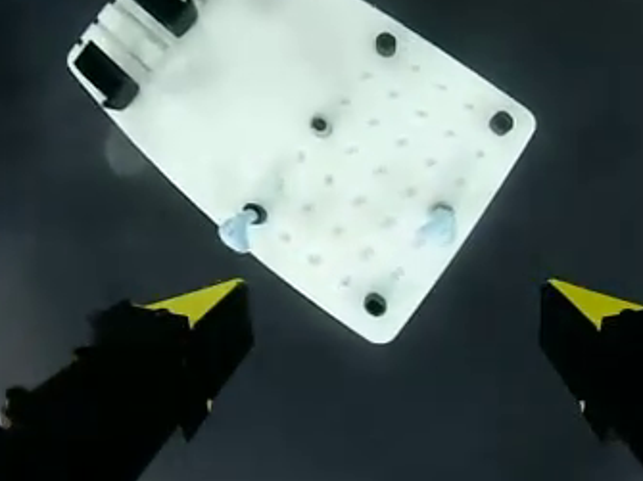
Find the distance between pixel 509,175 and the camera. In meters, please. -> That's 0.207 m.
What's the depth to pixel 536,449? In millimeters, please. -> Maybe 213 mm.
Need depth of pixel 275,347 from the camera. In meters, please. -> Estimated at 0.233 m.
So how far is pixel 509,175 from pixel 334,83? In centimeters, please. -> approx 11.3 cm
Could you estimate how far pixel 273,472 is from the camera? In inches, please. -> Roughly 9.4 in.
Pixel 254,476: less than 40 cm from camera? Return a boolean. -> True
